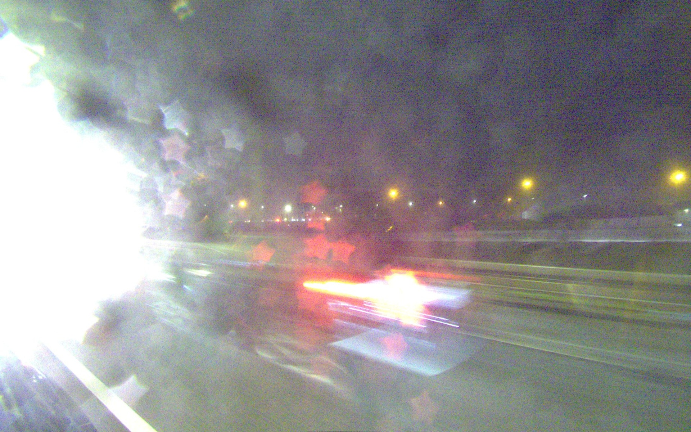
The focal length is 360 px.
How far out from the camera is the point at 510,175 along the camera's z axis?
41.8 feet

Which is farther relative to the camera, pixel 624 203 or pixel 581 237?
pixel 624 203

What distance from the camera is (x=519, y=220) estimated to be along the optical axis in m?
10.4

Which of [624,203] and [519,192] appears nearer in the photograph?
[624,203]

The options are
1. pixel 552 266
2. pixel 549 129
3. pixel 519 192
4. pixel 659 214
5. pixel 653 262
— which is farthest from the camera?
pixel 519 192

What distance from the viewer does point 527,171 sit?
1034 centimetres

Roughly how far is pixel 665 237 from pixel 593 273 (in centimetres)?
616

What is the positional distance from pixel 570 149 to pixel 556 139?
0.52 metres

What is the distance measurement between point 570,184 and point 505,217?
93.5 inches

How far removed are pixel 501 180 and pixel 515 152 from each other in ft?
7.77

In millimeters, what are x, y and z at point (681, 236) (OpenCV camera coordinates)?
(6941, 429, 7305)

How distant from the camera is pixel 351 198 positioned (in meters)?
20.6

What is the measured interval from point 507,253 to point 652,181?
14.4ft

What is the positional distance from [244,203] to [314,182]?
831cm

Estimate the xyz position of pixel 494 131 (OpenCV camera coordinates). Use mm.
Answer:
(4652, -2436, 10806)

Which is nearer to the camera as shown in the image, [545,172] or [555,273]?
[555,273]

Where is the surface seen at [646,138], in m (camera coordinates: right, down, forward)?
(8.51, -2.07, 10.00)

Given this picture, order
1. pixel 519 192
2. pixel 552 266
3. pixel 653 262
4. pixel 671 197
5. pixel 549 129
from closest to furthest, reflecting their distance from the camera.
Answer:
pixel 552 266
pixel 653 262
pixel 671 197
pixel 549 129
pixel 519 192

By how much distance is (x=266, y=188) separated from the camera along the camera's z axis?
10.2 m

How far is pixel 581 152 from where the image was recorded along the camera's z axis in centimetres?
1047

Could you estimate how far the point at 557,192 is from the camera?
36.2 ft

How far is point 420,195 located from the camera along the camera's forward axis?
36.5 feet

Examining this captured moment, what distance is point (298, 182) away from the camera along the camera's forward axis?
21.6 metres
